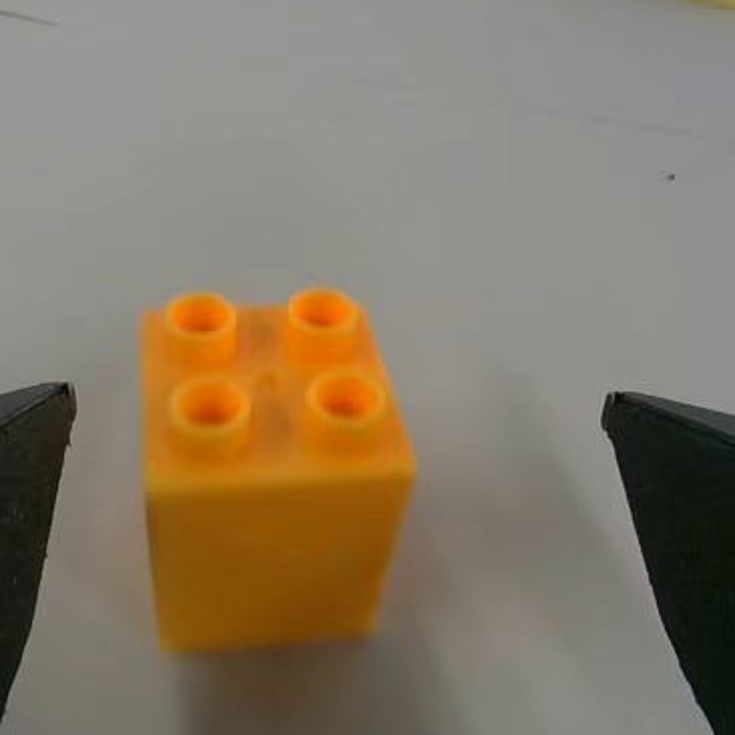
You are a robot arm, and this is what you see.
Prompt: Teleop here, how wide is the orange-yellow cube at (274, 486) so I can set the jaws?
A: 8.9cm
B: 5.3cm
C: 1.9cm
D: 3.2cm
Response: D: 3.2cm

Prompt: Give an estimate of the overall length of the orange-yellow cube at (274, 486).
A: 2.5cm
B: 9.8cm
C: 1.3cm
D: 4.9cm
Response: D: 4.9cm

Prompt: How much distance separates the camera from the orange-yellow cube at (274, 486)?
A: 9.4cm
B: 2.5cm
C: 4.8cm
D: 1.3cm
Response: A: 9.4cm

